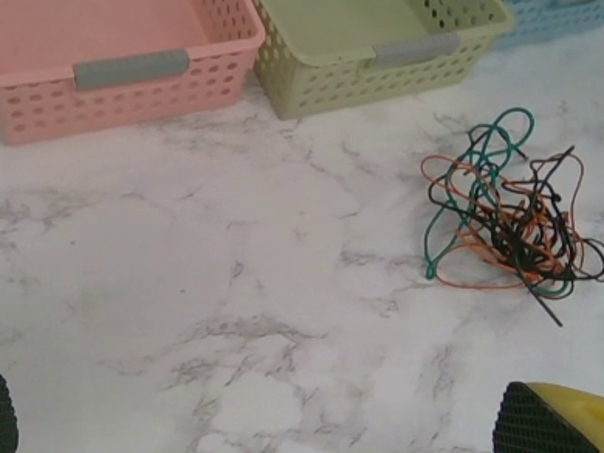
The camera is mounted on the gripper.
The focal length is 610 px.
### Distance of the green basket at (338,86) from the gripper fingertips?
about 16.9 inches

